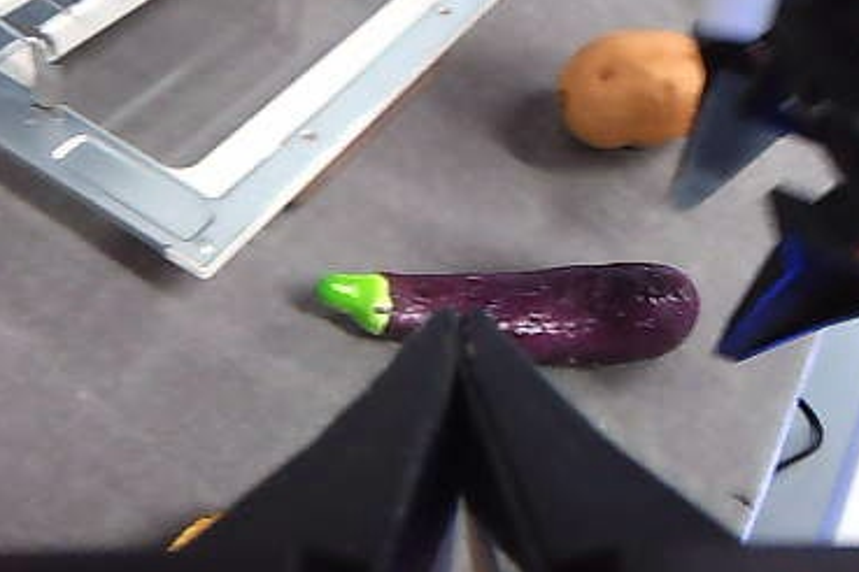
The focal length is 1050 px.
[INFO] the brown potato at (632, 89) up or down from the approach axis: Down.
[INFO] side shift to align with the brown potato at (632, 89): Right: 3 in.
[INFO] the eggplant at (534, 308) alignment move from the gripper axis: Right: 1 in, down: 6 in.
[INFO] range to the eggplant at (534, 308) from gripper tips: 13 in.
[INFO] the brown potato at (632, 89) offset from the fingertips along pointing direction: 16 in.
